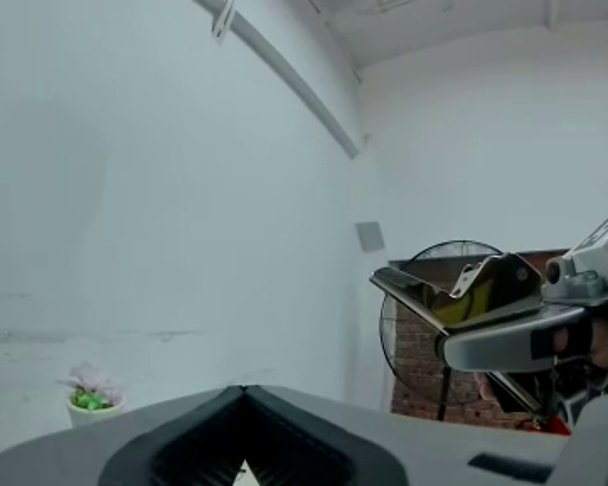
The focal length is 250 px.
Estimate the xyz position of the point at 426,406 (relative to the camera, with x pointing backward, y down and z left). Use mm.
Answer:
(-1514, 1056, -878)

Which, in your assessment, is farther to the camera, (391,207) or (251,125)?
(391,207)

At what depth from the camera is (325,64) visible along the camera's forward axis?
1487 millimetres

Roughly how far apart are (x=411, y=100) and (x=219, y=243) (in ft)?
6.32

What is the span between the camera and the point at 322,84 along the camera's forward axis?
1.36m

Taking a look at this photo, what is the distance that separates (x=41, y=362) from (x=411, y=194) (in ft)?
6.29

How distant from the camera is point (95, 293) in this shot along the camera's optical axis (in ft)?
1.18

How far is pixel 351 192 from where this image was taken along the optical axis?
1668mm

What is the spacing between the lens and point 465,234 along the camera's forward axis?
151.1cm

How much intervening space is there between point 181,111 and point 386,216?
56.99 inches

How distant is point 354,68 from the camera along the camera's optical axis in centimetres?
205.2

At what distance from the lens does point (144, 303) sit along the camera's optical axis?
44.7 cm

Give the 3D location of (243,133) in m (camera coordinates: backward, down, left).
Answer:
(-0.797, -0.366, 0.187)

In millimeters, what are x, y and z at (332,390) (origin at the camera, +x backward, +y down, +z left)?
(-1205, 749, -175)

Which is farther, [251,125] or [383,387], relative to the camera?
[383,387]

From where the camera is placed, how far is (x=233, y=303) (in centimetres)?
67.2

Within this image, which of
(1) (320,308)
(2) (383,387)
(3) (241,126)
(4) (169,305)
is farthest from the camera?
(2) (383,387)

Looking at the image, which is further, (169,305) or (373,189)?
(373,189)

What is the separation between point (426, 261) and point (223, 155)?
142.8 centimetres

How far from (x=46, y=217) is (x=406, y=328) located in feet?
6.25

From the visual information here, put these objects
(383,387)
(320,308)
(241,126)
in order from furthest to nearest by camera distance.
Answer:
(383,387) > (320,308) > (241,126)

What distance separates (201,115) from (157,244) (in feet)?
1.33

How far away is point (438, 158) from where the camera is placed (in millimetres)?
1668
